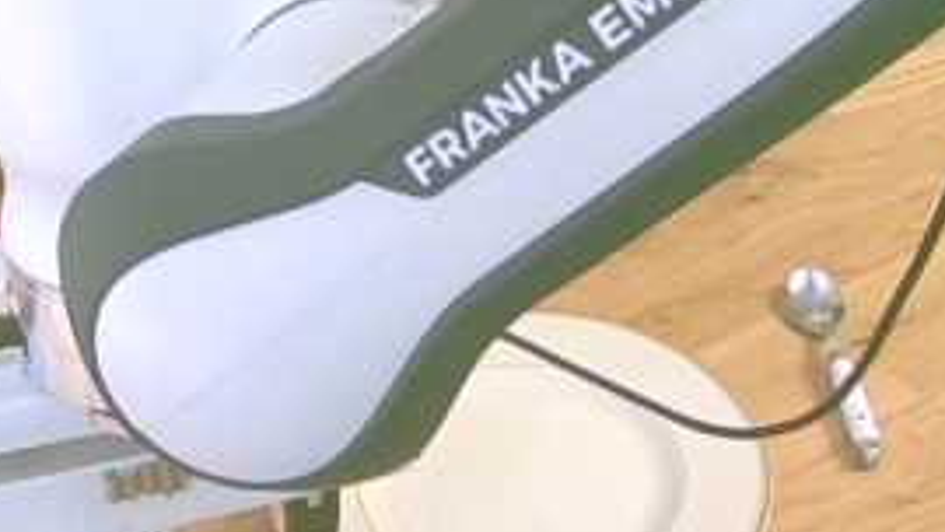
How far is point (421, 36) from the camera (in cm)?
26.8
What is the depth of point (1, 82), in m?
0.383
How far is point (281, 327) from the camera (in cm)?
29.0
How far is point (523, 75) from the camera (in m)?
0.261
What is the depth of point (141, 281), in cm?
29.6
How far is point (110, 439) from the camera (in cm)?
47.6
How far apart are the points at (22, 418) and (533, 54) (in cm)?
26.6
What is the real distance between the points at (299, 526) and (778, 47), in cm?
34.0
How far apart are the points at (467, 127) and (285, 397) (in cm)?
7.4
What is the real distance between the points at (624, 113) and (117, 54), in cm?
16.8
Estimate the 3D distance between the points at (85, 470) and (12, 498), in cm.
2.6
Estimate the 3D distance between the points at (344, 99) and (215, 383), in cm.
6.9
